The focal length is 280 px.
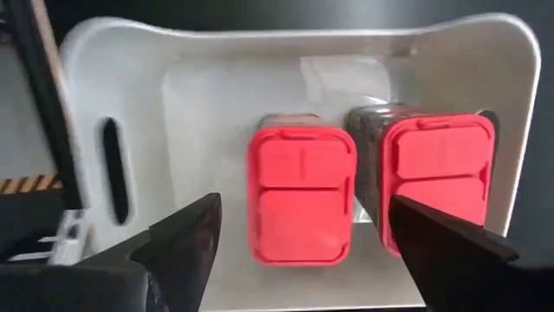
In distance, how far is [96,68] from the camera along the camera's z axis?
0.118 m

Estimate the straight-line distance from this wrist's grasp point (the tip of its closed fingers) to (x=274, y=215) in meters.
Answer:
0.017

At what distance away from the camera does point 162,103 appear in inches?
7.27

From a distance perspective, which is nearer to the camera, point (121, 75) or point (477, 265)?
point (477, 265)

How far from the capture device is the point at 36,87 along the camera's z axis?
0.186 metres

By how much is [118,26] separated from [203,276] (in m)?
0.104

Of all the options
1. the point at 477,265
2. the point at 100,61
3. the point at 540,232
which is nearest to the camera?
the point at 477,265

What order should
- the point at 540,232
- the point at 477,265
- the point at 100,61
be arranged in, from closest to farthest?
the point at 477,265 → the point at 100,61 → the point at 540,232

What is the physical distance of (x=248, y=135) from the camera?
0.196 m

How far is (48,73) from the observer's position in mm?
183

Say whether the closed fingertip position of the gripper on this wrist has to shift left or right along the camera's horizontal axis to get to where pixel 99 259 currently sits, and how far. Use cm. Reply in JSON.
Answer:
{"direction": "left", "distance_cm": 4.9}

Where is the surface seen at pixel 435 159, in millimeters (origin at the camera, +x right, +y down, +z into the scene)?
(65, 0, 117)

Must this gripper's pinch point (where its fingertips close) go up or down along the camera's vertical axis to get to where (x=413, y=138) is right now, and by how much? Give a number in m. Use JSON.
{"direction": "up", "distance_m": 0.027}

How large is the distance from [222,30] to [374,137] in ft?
0.388

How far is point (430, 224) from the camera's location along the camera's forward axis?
0.080 metres

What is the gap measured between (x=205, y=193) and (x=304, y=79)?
4.24 inches

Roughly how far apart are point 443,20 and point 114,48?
191 mm

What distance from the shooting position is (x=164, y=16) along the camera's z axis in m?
0.177

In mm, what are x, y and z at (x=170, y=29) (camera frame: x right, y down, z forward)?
(-71, -83, 179)

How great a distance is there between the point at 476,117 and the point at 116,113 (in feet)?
0.536

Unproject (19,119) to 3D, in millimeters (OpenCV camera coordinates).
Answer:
(-184, -28, 195)

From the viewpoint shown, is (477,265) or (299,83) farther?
(299,83)

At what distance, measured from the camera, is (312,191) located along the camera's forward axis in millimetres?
116

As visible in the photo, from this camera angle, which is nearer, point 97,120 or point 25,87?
point 97,120

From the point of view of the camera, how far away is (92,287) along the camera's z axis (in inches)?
1.69

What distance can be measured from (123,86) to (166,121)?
0.050m

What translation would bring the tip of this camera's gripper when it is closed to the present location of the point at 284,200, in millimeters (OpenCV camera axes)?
(-9, -1, 9)
